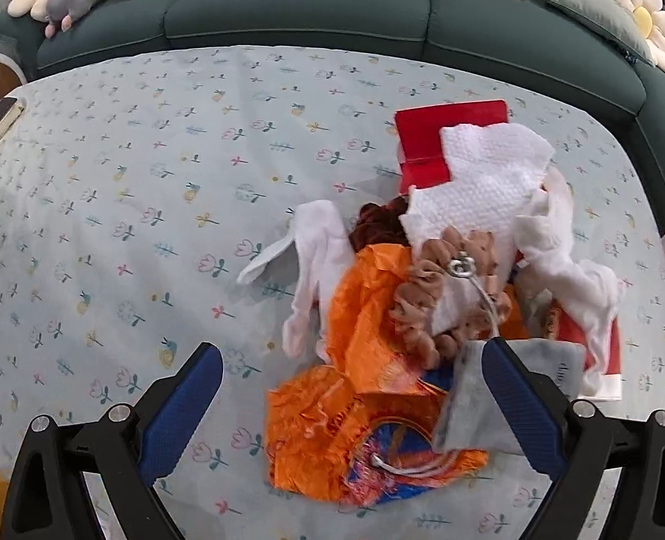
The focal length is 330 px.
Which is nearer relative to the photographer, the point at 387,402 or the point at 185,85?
the point at 387,402

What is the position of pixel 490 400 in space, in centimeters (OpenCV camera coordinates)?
(8.8, 7.5, 16.1)

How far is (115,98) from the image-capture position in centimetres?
32.1

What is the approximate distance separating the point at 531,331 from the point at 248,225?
22.5cm

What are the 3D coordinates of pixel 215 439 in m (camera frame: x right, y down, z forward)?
(-0.075, 0.108, 0.180)

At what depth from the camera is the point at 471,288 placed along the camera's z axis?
16.1 centimetres

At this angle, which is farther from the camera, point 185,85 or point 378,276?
point 185,85

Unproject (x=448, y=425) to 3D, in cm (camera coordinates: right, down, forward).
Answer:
(6.0, 8.3, 15.3)

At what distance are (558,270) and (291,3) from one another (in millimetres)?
784

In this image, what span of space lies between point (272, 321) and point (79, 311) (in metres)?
0.17

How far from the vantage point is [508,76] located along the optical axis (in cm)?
62.2

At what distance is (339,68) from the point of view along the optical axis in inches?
13.06

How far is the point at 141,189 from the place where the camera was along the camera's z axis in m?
0.26

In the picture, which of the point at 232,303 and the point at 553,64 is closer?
the point at 232,303

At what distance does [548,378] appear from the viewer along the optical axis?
0.08 m

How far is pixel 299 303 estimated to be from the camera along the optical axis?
0.19 meters

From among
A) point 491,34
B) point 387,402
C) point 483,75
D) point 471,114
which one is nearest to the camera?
point 387,402

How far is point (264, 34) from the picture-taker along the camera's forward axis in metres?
0.63

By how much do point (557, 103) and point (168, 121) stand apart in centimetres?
48.9

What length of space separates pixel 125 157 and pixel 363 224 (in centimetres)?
25.5

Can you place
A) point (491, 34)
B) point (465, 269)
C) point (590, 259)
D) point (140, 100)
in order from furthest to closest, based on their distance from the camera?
1. point (491, 34)
2. point (140, 100)
3. point (590, 259)
4. point (465, 269)

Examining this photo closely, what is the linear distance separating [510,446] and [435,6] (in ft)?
2.78

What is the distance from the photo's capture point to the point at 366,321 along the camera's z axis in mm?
149
